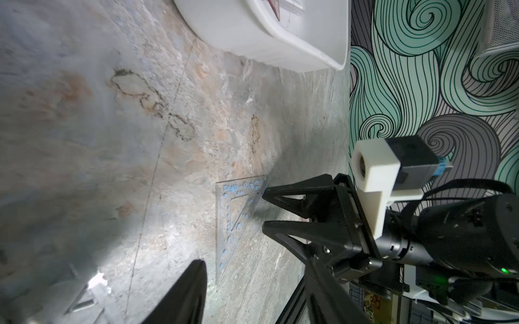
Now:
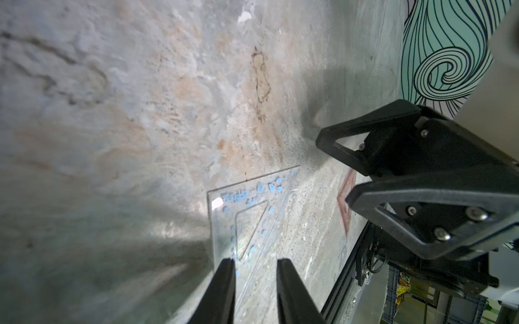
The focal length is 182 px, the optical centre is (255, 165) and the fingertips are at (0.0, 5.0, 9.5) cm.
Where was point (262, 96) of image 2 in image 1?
[255, 140]
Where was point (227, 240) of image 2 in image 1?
[225, 214]
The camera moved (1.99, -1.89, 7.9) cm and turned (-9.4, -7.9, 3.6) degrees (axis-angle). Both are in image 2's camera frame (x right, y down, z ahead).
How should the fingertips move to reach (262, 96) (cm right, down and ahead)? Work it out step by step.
In image 1: (255, 140)
Lens distortion: small
Without the rotation = (255, 140) rotated by (9.4, 7.9, -3.6) degrees = (278, 107)
Shift in x = 278 - 262 = 16 px
Pixels from centre = 278 - 255 = 23 px
Depth = (focal length × move right - pixels from centre × move ahead) / shift = (182 × 1.99 - 23 × 7.9) / 16 = (362.18 - 181.7) / 16 = 180.48 / 16 = 11.3 cm
Right of the camera ≈ 0.4 cm
Down from the camera ≈ -3.9 cm
From the fingertips = (right, down, depth) - fingertips = (0.4, -3.9, 11.3) - (0.0, 5.0, 9.5) = (0.4, -8.9, 1.8) cm
Between the fingers? no
